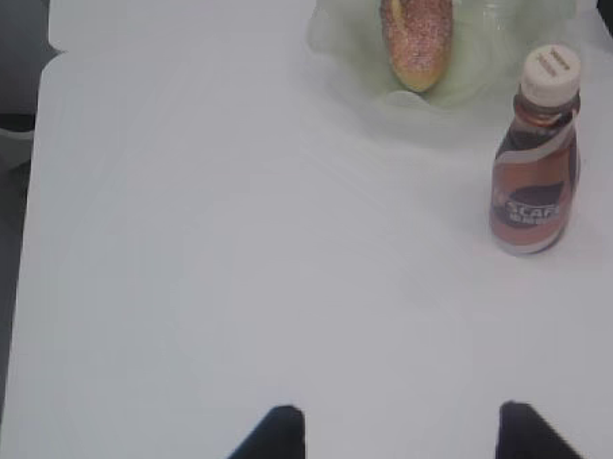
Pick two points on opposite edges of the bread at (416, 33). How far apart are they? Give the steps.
Real size: about 5.7 cm
Opposite edges: (382, 33), (451, 33)
Size in pixels = 451 - 382 = 69 px
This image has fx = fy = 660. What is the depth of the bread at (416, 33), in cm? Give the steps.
Depth = focal length * real size / size in pixels = 660 * 5.7 / 69 = 54.5 cm
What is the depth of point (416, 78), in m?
0.549
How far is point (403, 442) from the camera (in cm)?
43.4
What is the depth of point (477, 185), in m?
0.528
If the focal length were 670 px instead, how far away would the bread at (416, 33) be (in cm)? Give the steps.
Depth = focal length * real size / size in pixels = 670 * 5.7 / 69 = 55.3 cm
